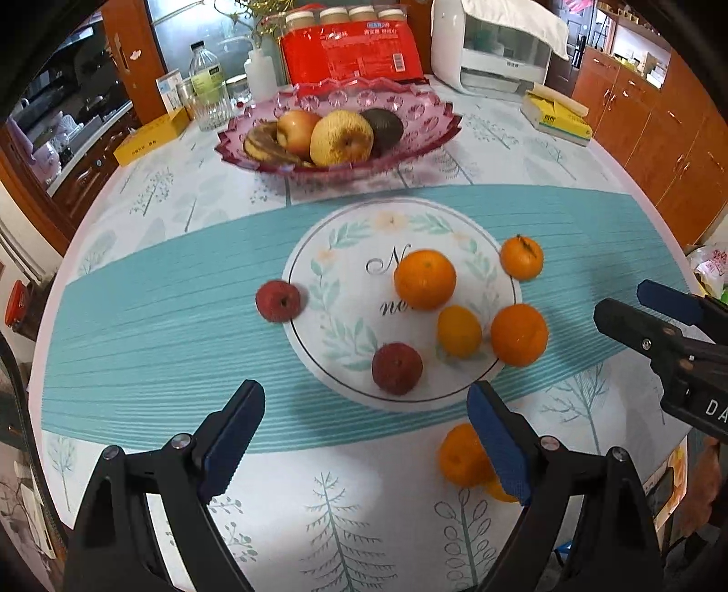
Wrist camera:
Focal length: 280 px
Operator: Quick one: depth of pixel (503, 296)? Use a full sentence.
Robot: Seen from the camera, pixel (503, 296) lies at a depth of 215 millimeters.
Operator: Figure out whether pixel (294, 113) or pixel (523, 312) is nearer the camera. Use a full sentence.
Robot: Of pixel (294, 113) and pixel (523, 312), the one nearer the lens is pixel (523, 312).
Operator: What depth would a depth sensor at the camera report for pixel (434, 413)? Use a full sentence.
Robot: Relative to the camera, pixel (434, 413) sits at a depth of 175 millimeters.
